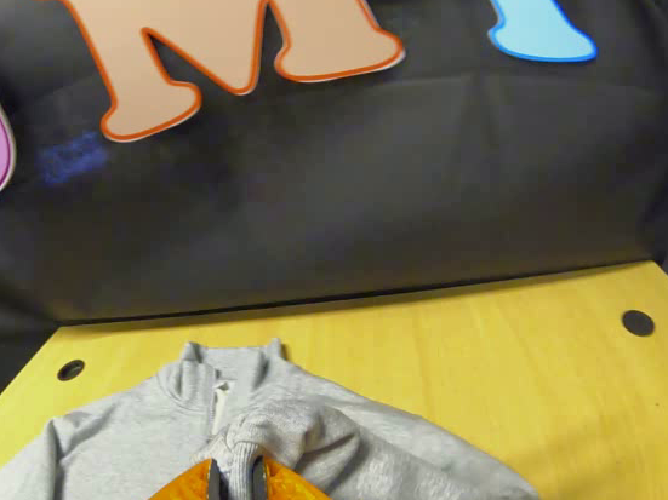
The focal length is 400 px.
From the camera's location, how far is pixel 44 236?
0.478m

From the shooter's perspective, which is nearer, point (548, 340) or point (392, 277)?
point (548, 340)

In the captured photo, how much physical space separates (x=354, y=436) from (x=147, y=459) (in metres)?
0.288

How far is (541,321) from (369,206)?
30.2cm

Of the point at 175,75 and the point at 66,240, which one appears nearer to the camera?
the point at 175,75

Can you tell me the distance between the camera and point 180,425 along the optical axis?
0.379m

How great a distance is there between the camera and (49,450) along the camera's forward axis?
30.4cm

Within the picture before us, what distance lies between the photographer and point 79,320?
0.614m

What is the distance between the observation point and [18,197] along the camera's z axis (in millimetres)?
434

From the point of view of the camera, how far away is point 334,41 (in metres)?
0.391

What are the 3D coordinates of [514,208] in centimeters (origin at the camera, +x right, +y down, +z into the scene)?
(25.7, -7.1, 50.4)

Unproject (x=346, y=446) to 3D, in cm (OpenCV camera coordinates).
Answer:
(1.2, 11.2, 17.7)

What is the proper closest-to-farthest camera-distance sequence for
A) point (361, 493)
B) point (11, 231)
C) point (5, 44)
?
point (361, 493) < point (5, 44) < point (11, 231)

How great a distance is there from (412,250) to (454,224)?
7.1 centimetres

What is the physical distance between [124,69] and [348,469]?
19.69 inches

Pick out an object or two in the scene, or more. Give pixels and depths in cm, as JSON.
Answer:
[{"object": "garment", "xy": [81, 470], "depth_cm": 29.6}]

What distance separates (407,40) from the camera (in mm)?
395

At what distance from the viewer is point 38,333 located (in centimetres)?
59.6
